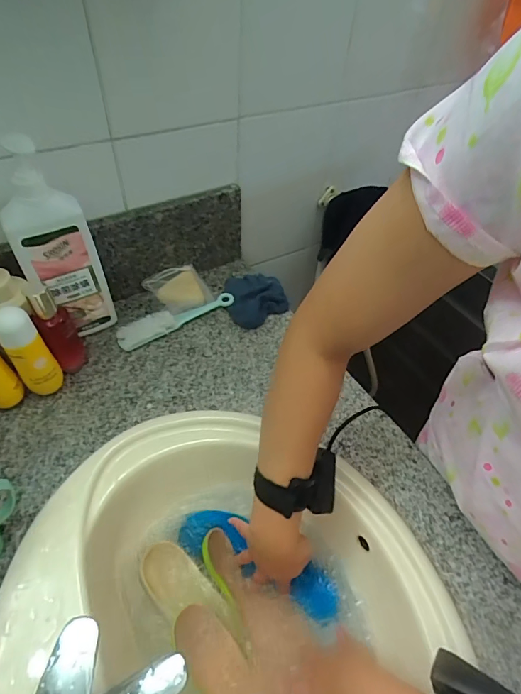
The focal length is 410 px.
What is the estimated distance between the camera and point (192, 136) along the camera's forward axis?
602mm

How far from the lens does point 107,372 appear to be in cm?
61.5

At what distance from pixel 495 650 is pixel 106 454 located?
0.48 metres

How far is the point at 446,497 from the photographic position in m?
0.52

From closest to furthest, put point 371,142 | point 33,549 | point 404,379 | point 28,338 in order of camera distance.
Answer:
point 33,549
point 28,338
point 371,142
point 404,379

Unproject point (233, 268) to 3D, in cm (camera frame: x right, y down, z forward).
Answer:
(-5.1, -15.0, 77.4)

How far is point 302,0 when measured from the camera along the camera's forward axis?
19.66 inches

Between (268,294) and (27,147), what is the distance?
1.309 ft

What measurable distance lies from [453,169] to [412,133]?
0.170ft

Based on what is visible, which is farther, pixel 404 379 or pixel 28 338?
pixel 404 379

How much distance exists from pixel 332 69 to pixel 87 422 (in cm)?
66.3

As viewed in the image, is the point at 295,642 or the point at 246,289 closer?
the point at 295,642

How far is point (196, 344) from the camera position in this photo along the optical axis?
65.6 centimetres

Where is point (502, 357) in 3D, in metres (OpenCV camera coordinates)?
(0.161, 0.007, 0.269)

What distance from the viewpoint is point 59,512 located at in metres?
0.47

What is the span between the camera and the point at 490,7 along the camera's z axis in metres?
0.80

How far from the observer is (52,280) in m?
0.56

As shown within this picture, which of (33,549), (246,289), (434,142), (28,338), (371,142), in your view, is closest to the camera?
(434,142)

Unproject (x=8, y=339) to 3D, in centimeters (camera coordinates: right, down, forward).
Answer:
(-30.1, -0.9, 48.2)

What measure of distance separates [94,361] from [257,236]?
43.7cm

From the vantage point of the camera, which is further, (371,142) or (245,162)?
(371,142)

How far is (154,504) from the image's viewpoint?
536 millimetres

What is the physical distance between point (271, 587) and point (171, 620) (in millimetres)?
127
